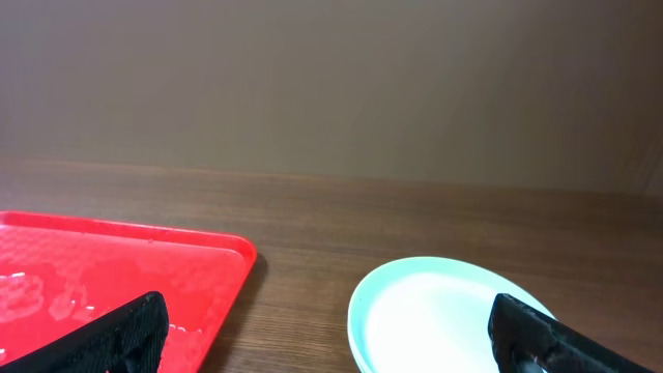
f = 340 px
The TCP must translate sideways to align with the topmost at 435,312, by 10.3 cm to the right.
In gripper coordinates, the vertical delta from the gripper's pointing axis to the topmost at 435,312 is 17.7 cm down.
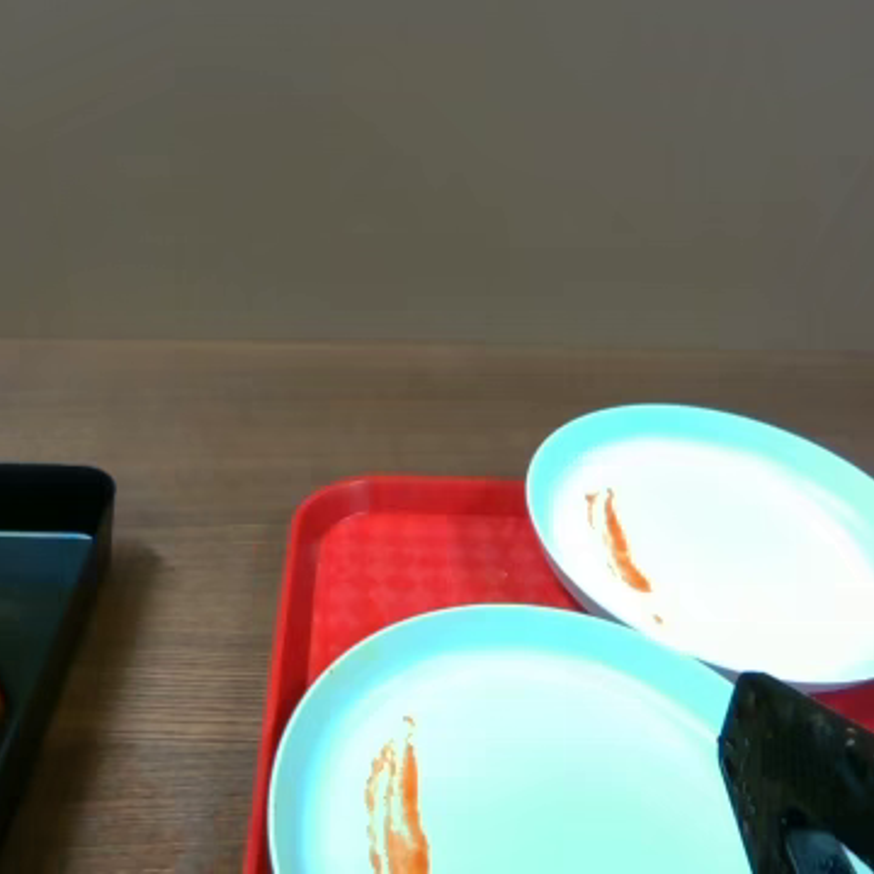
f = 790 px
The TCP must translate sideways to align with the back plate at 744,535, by 20.7 cm to the right.
